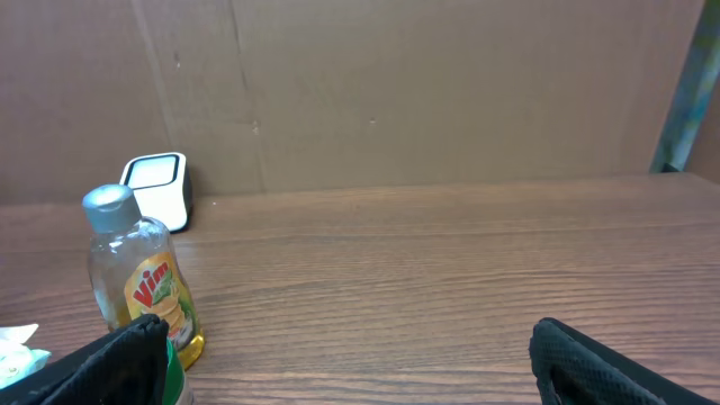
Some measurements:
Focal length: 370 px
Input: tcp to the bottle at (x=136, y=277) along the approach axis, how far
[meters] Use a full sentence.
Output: Along the gripper's pointing direction, the bottle at (x=136, y=277) lies ahead of the fingertips by 0.143 meters.
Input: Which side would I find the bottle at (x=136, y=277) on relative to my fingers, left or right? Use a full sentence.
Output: To center on the bottle at (x=136, y=277), the arm must translate left.
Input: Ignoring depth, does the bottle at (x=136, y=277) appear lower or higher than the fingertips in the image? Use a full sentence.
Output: The bottle at (x=136, y=277) is higher in the image.
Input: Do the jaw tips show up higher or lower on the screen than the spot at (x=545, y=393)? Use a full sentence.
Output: The jaw tips are higher in the picture.
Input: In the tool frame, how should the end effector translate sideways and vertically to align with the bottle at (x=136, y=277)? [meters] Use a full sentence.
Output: Aligning the claw with the bottle at (x=136, y=277) in the end effector's frame takes 0.160 meters left and 0.088 meters down.
